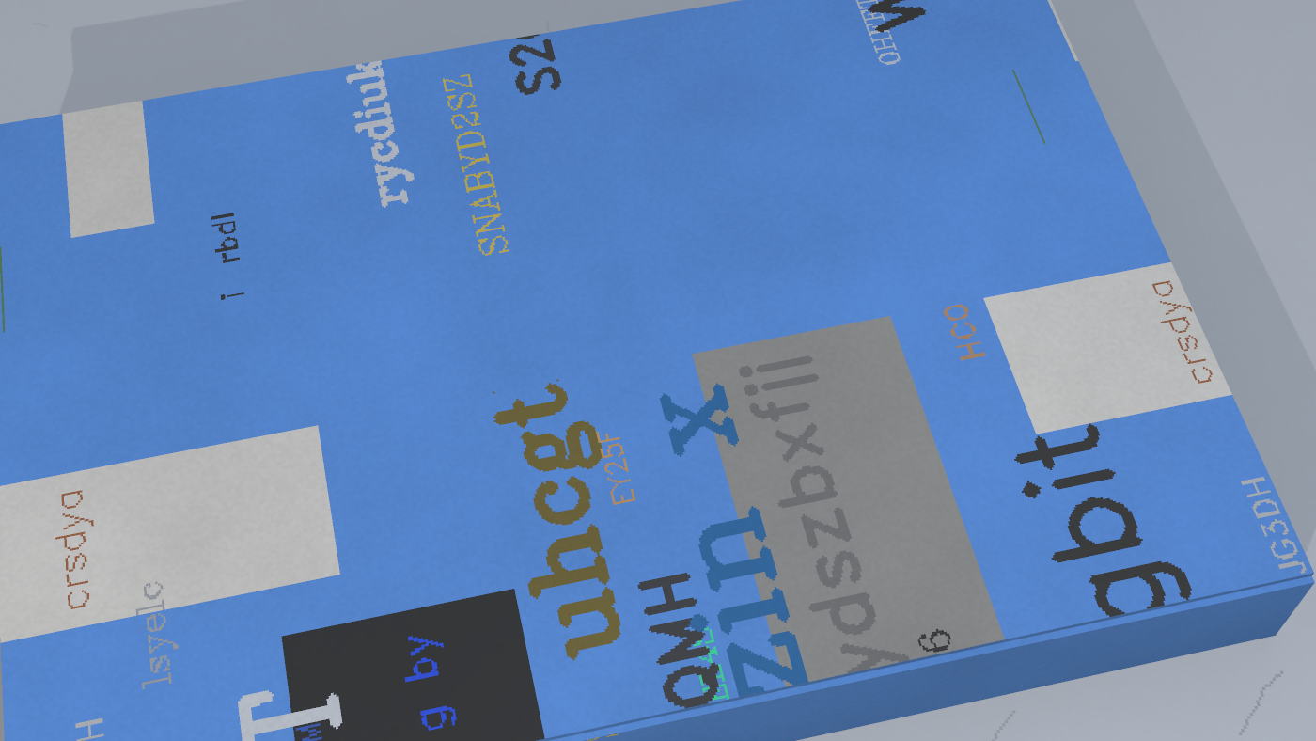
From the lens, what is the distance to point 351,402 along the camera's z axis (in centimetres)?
26.4

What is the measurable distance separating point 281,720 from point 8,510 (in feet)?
0.172

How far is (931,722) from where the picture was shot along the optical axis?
260mm

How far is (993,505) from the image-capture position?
25.6 cm

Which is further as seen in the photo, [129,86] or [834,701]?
[129,86]

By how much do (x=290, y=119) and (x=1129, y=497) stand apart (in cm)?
14.4

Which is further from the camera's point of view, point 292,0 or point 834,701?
point 292,0

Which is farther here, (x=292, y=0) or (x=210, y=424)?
(x=292, y=0)

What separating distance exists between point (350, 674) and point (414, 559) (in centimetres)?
1.9

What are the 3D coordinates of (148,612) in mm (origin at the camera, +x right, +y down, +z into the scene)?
(-70, 33, 247)

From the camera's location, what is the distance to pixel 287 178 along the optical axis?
0.939 ft

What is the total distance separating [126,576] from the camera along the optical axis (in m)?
0.250

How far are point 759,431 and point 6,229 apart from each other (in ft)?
0.399

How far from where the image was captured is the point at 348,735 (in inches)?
9.36

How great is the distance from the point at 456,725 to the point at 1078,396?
0.336 feet

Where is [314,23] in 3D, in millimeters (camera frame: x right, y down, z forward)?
(-63, -63, 329)

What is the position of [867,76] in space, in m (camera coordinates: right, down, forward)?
(0.035, -0.049, 0.298)

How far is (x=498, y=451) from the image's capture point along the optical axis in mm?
260

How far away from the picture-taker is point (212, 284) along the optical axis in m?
0.275

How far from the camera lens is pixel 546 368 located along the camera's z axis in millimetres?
268
